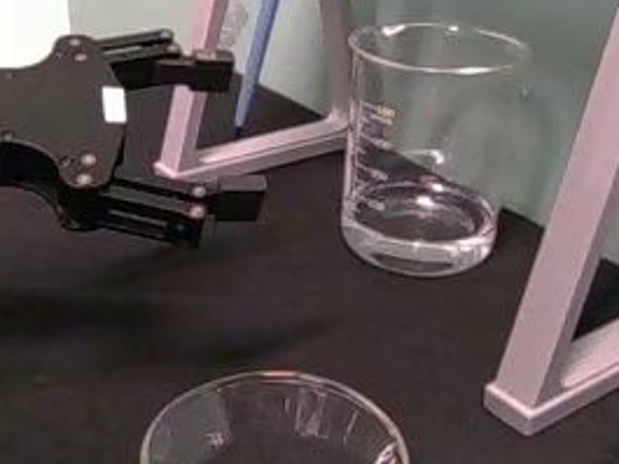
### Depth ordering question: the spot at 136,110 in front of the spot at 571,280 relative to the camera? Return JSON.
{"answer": false}

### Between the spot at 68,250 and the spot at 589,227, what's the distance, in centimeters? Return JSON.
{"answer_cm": 27.9}

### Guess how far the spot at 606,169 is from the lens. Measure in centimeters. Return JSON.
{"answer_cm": 35.5}

